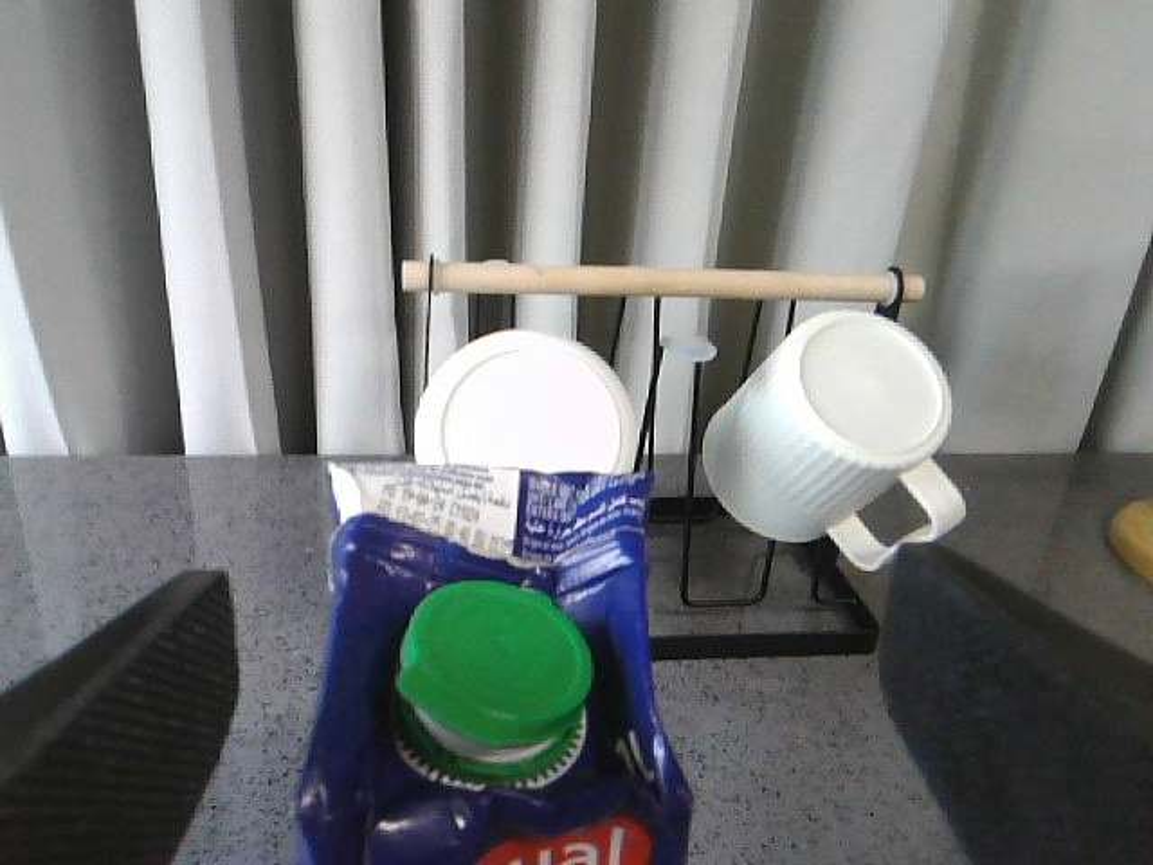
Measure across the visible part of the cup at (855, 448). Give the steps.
True span ≈ 11.3 cm
Endpoints: (773, 537), (936, 361)
Span in pixels = √((936 - 773)² + (537 - 361)²) = 240 px
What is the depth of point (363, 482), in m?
0.165
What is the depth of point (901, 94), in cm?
51.6
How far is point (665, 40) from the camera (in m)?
0.486
